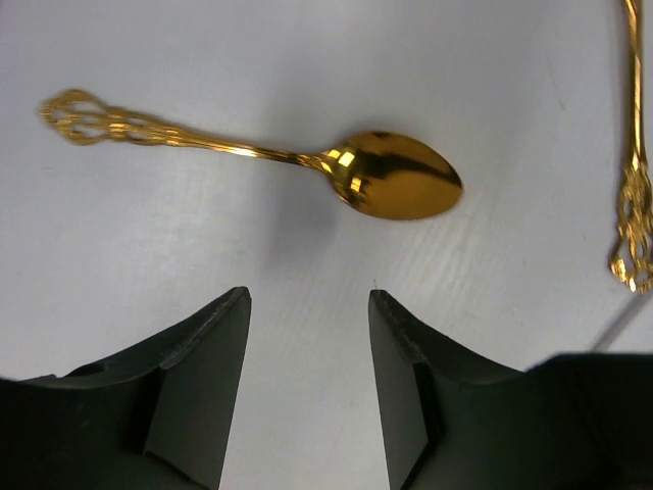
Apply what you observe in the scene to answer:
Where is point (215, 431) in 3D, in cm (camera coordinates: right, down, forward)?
(-2.9, 4.8, 10.7)

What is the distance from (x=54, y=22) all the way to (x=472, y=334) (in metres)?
0.218

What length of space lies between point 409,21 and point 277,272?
0.370ft

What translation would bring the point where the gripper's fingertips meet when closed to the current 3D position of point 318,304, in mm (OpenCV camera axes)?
(4, 8, 40)

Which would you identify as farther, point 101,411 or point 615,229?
point 615,229

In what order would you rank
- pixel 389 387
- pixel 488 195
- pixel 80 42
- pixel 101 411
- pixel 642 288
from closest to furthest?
pixel 101 411 → pixel 389 387 → pixel 80 42 → pixel 488 195 → pixel 642 288

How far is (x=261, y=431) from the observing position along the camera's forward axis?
0.724 ft

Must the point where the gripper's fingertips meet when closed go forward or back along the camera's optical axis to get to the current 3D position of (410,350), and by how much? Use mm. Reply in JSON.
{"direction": "back", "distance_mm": 63}

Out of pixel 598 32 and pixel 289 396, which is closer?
pixel 598 32

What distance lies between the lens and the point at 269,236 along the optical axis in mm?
174

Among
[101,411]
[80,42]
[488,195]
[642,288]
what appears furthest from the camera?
[642,288]

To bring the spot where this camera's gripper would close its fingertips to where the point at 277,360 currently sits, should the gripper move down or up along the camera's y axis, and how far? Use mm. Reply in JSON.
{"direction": "down", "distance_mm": 38}

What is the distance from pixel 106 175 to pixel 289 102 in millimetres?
80

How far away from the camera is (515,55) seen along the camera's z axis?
0.149 metres

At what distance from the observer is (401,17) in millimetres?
143

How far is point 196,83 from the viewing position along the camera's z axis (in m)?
0.148

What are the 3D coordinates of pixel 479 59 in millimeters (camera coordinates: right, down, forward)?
(59, -73, 150)

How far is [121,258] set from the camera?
6.90 inches

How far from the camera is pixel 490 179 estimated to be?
168 millimetres

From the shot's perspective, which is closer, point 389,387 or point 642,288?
point 389,387

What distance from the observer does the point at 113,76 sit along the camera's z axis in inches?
5.75

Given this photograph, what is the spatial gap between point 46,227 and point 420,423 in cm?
17.1

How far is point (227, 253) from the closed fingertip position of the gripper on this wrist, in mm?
48

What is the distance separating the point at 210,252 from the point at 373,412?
12.5cm

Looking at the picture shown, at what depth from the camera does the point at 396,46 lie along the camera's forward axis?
147mm

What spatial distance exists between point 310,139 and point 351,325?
0.090 m

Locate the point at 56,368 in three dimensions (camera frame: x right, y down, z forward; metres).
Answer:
(-0.133, 0.058, 0.197)
